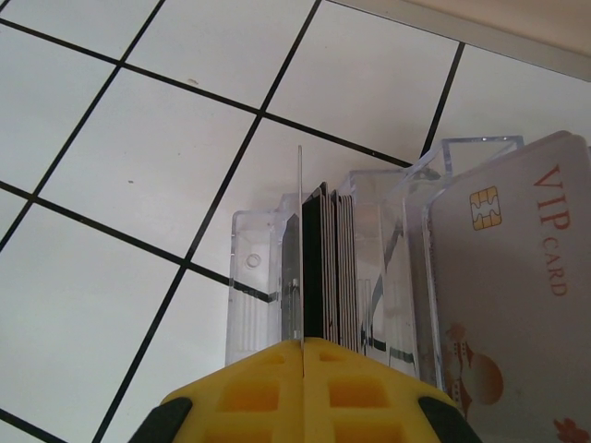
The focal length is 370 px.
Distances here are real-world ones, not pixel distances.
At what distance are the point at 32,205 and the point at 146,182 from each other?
2.57 inches

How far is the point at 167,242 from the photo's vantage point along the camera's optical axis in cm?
19.8

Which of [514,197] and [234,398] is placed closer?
[234,398]

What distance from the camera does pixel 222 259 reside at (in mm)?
195

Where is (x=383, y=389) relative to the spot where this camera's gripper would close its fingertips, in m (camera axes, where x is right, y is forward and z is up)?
(0.014, -0.026, 0.004)

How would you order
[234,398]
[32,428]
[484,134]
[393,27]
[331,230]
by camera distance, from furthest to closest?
[393,27]
[484,134]
[32,428]
[331,230]
[234,398]

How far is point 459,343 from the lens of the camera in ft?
0.328

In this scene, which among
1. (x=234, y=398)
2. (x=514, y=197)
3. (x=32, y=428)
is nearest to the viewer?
(x=234, y=398)

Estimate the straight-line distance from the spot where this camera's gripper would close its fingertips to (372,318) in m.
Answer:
0.096

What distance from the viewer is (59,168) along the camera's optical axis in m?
0.211

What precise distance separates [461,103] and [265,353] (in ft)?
0.672

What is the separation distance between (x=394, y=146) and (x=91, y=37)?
20.9cm

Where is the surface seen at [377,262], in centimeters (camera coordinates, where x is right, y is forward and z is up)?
(4.2, 18.9, -1.9)

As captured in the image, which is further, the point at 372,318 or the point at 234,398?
the point at 372,318

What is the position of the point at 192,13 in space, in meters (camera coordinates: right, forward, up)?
(-0.069, 0.244, 0.143)

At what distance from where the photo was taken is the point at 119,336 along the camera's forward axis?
0.184m

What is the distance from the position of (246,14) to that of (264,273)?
0.176 m

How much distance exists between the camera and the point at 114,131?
0.715 ft

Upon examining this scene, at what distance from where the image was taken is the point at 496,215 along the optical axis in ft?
0.314

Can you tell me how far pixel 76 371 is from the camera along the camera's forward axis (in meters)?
0.179

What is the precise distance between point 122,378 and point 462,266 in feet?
0.542

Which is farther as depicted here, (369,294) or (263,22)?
(263,22)

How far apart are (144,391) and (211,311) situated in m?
0.049

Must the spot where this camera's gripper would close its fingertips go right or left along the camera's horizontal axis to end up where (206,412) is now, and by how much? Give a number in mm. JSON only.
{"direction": "left", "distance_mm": 17}

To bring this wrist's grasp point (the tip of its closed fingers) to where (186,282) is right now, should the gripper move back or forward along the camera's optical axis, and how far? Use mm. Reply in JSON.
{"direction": "forward", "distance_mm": 98}

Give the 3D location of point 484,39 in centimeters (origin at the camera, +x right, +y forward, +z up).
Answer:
(12.4, 23.7, 12.2)

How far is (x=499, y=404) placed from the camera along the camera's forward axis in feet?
0.289
